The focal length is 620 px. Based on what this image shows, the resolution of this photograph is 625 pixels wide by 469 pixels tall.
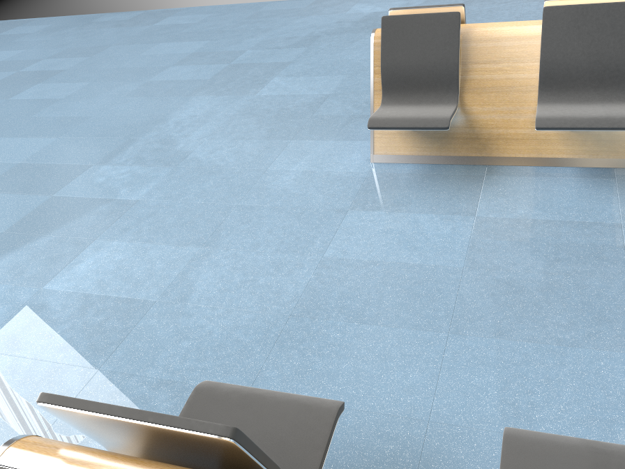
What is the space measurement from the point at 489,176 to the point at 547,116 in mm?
522

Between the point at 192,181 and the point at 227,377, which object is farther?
the point at 192,181

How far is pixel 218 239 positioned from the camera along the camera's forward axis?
3605mm

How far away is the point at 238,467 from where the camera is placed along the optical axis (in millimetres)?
1404

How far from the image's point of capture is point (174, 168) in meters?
4.56

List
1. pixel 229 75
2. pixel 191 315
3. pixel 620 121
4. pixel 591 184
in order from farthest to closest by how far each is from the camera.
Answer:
pixel 229 75 > pixel 591 184 > pixel 620 121 > pixel 191 315

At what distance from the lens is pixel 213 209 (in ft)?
12.9

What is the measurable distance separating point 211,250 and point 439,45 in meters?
1.87

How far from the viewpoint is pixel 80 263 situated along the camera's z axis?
141 inches

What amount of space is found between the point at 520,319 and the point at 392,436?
0.82m

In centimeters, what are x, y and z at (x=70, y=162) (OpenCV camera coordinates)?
(-192, -57, 493)

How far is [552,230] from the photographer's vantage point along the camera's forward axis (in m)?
3.20

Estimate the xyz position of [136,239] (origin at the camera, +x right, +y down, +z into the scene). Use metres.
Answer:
(-1.06, 0.03, 3.74)

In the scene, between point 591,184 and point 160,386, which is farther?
point 591,184

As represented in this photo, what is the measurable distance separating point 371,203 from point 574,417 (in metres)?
1.83

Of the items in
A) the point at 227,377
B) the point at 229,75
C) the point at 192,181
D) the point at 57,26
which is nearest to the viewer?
the point at 227,377

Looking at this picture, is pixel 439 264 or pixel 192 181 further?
pixel 192 181

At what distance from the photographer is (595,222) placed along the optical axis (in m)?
3.20

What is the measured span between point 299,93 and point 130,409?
4.60 m

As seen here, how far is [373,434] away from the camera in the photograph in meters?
2.26

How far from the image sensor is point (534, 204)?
3440 mm

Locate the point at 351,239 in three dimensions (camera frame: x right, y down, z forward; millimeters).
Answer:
(213, 25, 3403)

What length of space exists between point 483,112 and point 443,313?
1.63 m
